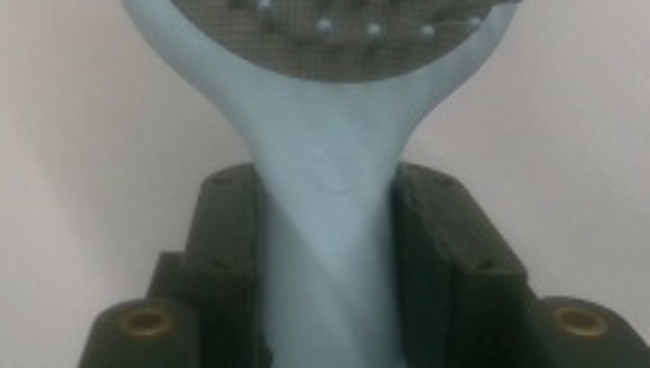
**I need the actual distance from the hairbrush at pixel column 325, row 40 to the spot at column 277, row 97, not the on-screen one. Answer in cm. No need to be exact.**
The distance is about 1 cm.

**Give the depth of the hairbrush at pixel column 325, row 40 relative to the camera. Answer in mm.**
Looks like 103 mm.

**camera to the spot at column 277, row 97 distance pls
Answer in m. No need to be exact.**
About 0.10 m.

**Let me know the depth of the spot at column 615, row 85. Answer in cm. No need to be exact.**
Approximately 20 cm.

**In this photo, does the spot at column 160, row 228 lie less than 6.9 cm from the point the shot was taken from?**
No.

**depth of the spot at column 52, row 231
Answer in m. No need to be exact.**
Its depth is about 0.17 m.

